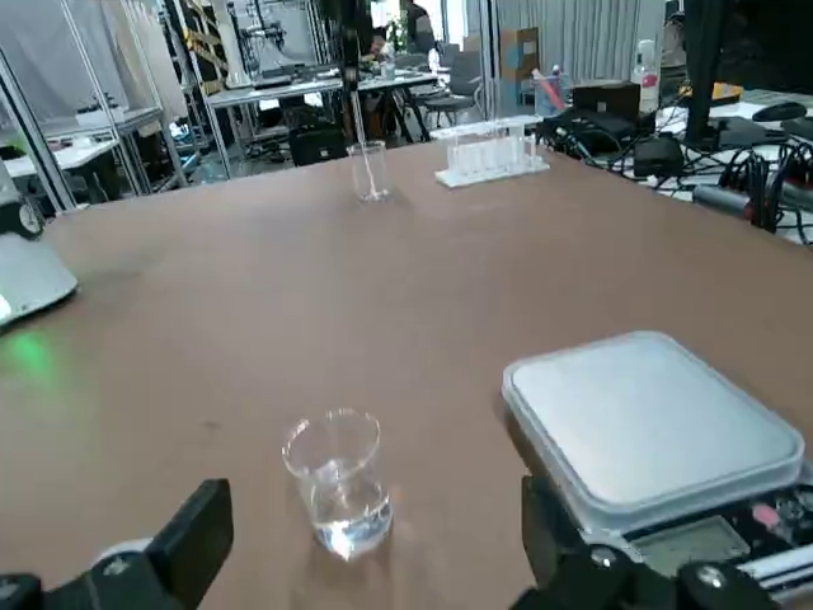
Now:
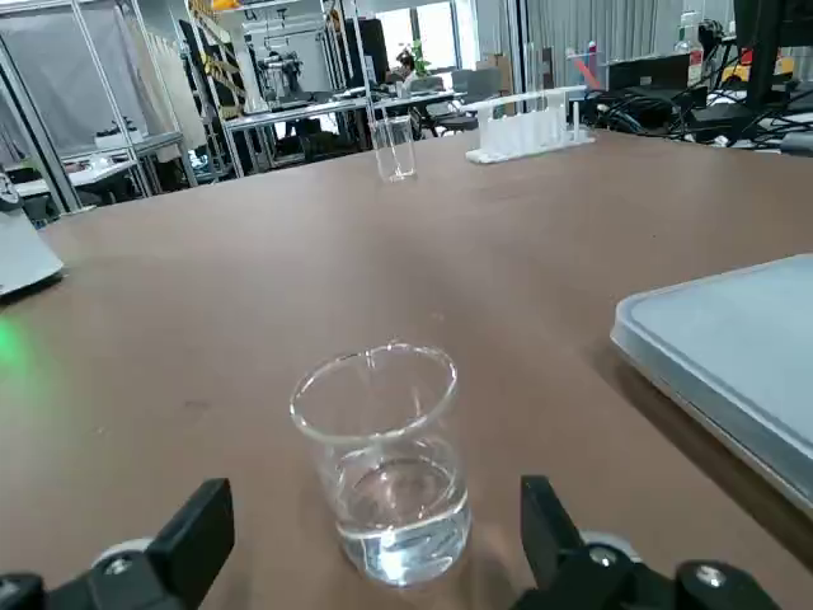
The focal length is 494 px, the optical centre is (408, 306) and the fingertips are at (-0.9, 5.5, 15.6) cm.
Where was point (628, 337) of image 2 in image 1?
[509, 396]
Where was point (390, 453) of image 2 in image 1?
[344, 474]
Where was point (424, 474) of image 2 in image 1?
[366, 488]
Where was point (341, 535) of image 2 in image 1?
[312, 524]
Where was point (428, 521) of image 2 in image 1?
[367, 515]
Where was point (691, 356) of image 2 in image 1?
[542, 421]
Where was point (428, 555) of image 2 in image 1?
[366, 536]
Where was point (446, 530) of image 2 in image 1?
[377, 520]
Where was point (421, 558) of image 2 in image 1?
[362, 538]
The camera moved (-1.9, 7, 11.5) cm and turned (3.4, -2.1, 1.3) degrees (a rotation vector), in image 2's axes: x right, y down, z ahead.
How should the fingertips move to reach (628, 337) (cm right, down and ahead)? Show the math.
Same point in image 1: (509, 396)
Lens distortion: small
With the camera's turn undone = (509, 396) rotated by (-3.4, 2.1, -1.3) degrees = (532, 425)
Shift in x = 532 - 628 = -96 px
Pixels from centre = 532 - 408 = 124 px
Depth = (focal length * move right - pixels from centre * move ahead) / shift = (494 * (-1.9) - 124 * 11.5) / (-96) = (-938.6 - 1426) / (-96) = -2364.6 / (-96) = 24.6 cm
Right of the camera = (x - centre x) * depth / focal length = (628 - 408) * 24.6 / 494 = 11.0 cm
Down from the camera = (y - centre y) * depth / focal length = (337 - 306) * 24.6 / 494 = 1.5 cm
From the fingertips = (right, down, depth) - fingertips = (11.0, 1.5, 24.6) - (-0.9, 5.5, 15.6) = (11.9, -4.0, 9.0) cm
Between the fingers? no
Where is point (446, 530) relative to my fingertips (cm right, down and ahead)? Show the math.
Same point in image 1: (377, 520)
Lens distortion: small
With the camera's turn undone = (377, 520) rotated by (-3.4, 2.1, -1.3) degrees = (400, 556)
Shift in x = 400 - 446 = -46 px
Pixels from centre = 400 - 408 = -8 px
Depth = (focal length * move right - pixels from centre * move ahead) / shift = (494 * (-1.9) - (-8) * 11.5) / (-46) = (-938.6 - (-92)) / (-46) = -846.6 / (-46) = 18.4 cm
Right of the camera = (x - centre x) * depth / focal length = (446 - 408) * 18.4 / 494 = 1.4 cm
Down from the camera = (y - centre y) * depth / focal length = (530 - 306) * 18.4 / 494 = 8.3 cm
From the fingertips = (right, down, depth) - fingertips = (1.4, 8.3, 18.4) - (-0.9, 5.5, 15.6) = (2.3, 2.8, 2.8) cm
Between the fingers? no
